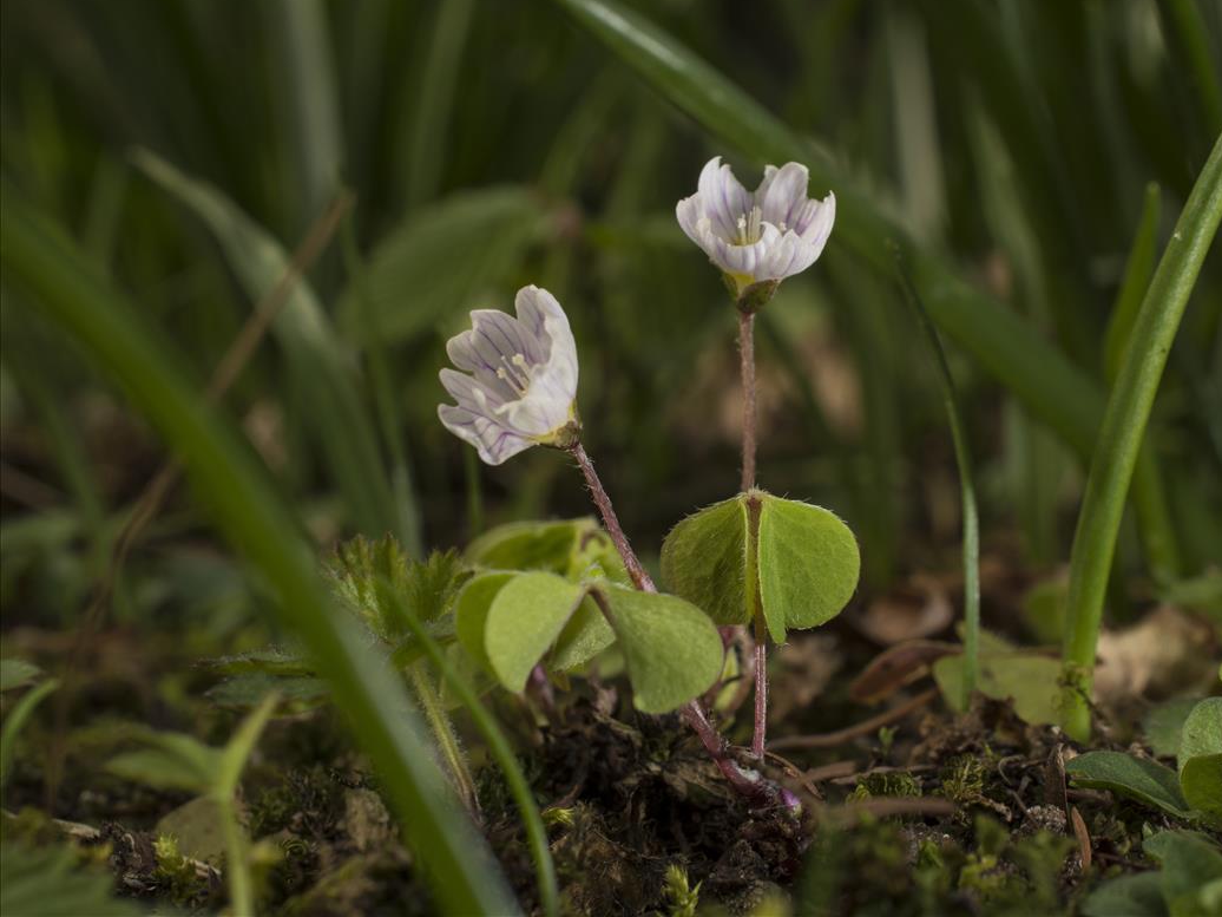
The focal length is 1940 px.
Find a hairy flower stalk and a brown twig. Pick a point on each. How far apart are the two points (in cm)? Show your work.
Hairy flower stalk: at (750, 280), depth ≈ 19.2 cm
Brown twig: at (172, 467), depth ≈ 20.5 cm
Offset in the image plane ≈ 6.3 cm
Depth offset = 20.5 - 19.2 = 1.3 cm
Distance = sqrt(offset in the image plane^2 + depth offset^2) = sqrt(6.3^2 + 1.3^2) = 6.4 cm
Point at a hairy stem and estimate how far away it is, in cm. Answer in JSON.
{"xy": [649, 585], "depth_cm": 19.5}
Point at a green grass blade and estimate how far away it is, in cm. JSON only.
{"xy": [961, 484], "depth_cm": 22.9}
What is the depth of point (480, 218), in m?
0.303
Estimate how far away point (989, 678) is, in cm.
22.3
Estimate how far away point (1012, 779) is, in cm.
20.4
